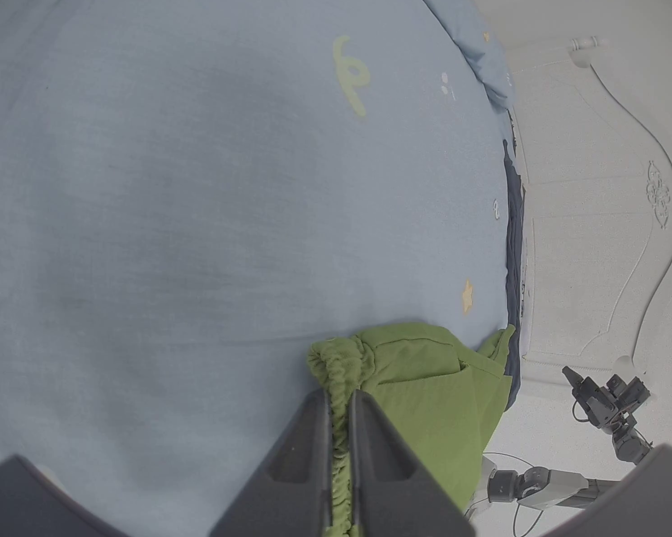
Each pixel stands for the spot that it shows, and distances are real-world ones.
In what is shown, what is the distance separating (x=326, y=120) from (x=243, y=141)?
0.044m

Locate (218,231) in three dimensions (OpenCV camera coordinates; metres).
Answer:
(-0.036, -0.011, 0.067)

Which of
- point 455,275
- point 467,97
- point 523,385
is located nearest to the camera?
point 455,275

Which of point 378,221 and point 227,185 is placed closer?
point 227,185

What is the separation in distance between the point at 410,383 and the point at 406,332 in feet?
0.103

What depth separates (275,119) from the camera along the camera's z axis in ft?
0.260

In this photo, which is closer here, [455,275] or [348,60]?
[348,60]

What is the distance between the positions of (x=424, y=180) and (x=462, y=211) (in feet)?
0.281

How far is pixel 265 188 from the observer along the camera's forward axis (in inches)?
3.07

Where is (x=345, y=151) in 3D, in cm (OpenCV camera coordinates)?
(0.4, -5.5, 10.4)

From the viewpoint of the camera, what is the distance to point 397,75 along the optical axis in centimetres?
14.1

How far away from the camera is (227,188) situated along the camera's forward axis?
69 millimetres

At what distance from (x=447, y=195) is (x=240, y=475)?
0.757ft

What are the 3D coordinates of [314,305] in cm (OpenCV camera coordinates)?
(-0.9, 1.5, 9.3)

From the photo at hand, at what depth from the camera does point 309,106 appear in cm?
9.0

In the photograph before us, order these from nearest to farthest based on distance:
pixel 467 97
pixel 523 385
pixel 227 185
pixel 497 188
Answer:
pixel 227 185 → pixel 467 97 → pixel 497 188 → pixel 523 385

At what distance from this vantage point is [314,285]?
0.093 metres

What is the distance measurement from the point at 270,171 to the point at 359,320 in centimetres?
7.6

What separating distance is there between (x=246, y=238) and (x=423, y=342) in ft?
0.362

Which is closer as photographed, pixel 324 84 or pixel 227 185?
pixel 227 185

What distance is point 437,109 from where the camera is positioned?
0.615ft

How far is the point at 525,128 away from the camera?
686mm

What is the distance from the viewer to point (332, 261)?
99 millimetres
